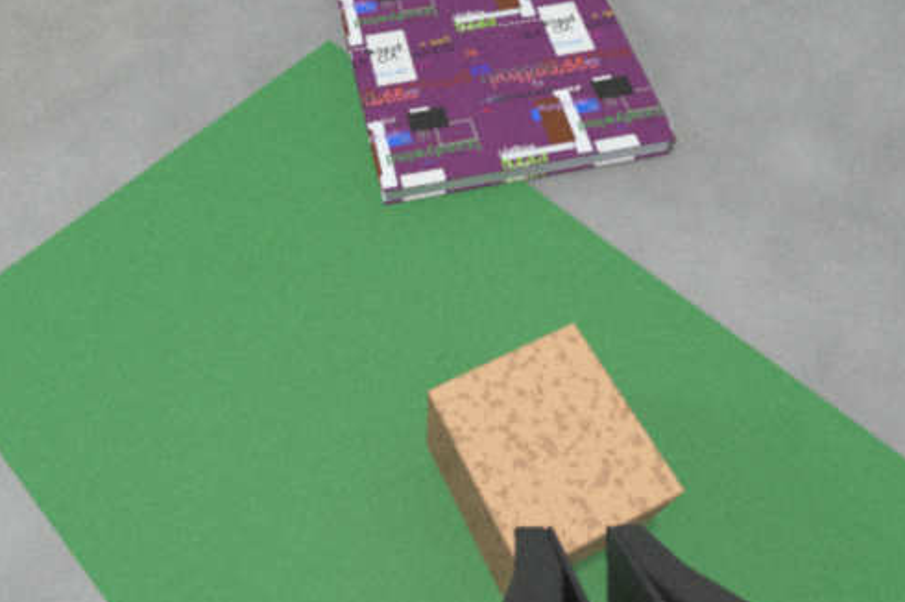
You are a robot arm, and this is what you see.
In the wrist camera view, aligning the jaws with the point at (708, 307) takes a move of 11.8 centimeters to the right and 2.8 centimeters up.
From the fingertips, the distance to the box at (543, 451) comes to 13.2 centimeters.
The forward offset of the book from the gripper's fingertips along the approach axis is 32.0 centimeters.
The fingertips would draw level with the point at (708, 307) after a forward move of 24.1 centimeters.
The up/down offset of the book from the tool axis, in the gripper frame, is 18.0 centimeters up.
